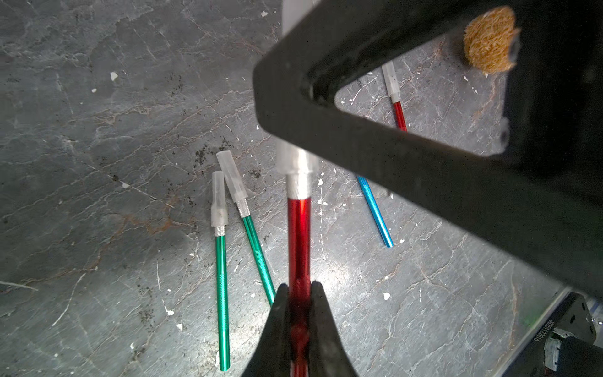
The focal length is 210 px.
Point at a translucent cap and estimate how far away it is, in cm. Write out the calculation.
Pixel: (225, 156)
Opposite edges: (222, 151), (240, 200)
Span in pixels = √((240 - 222)² + (200 - 151)²) = 52 px
Real span ≈ 4.0 cm
Depth = focal length · real span / span in pixels = 210 · 4.0 / 52 = 16.2 cm
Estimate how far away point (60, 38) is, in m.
0.151
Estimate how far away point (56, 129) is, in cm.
14.5
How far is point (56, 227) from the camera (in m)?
0.140
